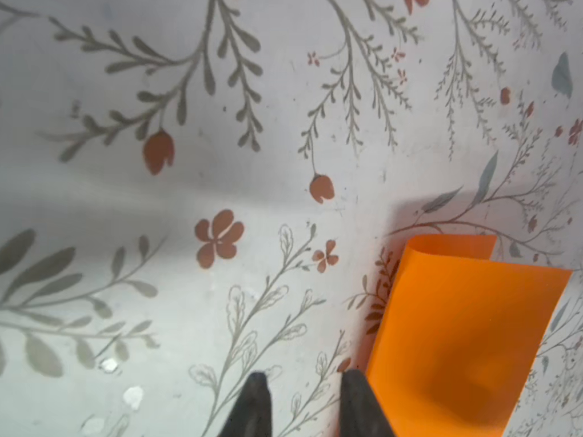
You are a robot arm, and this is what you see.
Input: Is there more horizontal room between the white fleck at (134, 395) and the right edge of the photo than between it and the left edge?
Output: yes
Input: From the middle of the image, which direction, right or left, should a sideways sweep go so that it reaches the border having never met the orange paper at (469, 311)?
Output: left
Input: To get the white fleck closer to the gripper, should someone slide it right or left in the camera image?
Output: right
